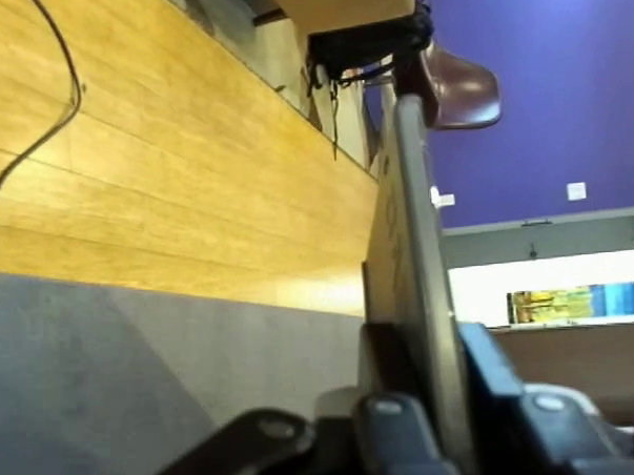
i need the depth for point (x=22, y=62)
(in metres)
1.268 metres.
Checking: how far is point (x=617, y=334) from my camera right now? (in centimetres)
324.4 centimetres.
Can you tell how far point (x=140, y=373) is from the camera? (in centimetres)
22.7 centimetres.
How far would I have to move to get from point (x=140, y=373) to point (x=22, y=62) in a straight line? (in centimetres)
117.4 centimetres.
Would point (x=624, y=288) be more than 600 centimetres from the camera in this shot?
No.
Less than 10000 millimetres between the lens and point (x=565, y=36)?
Yes.
